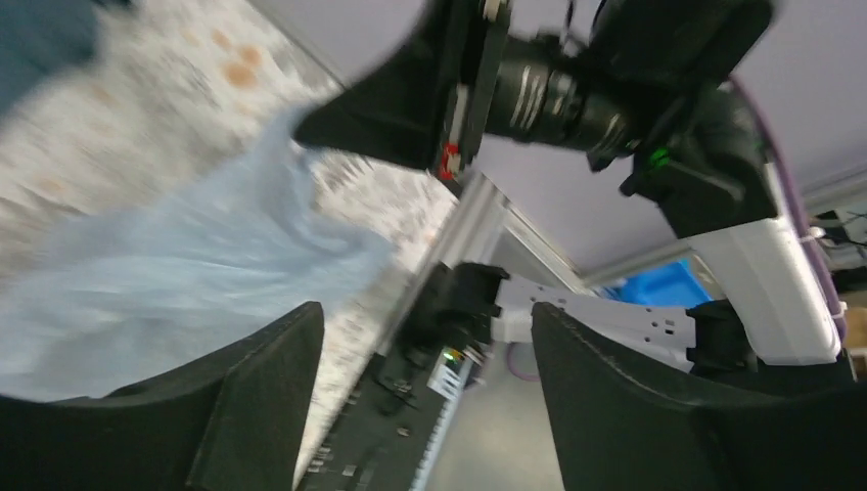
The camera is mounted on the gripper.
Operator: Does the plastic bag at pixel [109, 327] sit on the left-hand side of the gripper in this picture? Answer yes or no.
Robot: Yes.
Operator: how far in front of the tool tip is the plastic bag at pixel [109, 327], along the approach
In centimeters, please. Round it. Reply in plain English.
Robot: The gripper's remaining advance to be level with the plastic bag at pixel [109, 327] is 12 cm.
